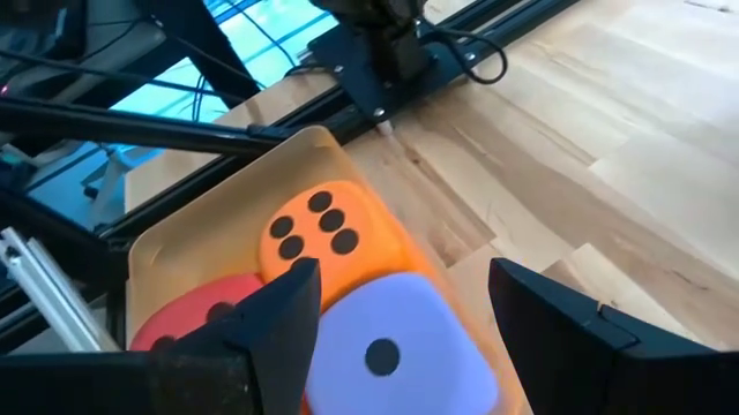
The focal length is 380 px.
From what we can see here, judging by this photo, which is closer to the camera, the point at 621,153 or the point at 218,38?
the point at 621,153

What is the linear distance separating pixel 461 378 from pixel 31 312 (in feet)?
1.43

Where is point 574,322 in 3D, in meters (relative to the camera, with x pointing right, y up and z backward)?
(0.036, -0.021, -0.067)

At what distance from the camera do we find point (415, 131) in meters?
0.37

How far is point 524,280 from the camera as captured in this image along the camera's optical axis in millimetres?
87

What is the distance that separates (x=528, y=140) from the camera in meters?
0.32

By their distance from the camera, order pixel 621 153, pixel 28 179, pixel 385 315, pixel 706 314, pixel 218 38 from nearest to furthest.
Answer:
pixel 385 315 → pixel 706 314 → pixel 621 153 → pixel 218 38 → pixel 28 179

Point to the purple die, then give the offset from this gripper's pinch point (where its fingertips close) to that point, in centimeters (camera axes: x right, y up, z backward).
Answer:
(398, 347), offset (-0.1, -4.7, -6.1)

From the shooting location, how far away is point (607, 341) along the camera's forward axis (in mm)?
60

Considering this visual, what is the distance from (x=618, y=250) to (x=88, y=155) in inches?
108.09

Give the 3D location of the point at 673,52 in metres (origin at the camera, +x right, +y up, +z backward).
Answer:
(0.257, 0.133, -0.318)

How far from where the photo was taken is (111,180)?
1.91 m

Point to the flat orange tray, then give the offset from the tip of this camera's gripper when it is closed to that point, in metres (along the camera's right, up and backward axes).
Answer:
(174, 247), offset (-0.185, -0.018, -0.208)

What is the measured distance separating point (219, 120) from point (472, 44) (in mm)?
338

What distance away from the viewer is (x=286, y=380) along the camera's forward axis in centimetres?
7.5

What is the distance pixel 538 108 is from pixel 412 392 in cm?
27.4

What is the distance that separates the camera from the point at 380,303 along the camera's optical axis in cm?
18.6

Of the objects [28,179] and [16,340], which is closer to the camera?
[16,340]

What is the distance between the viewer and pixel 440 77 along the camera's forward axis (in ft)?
1.20
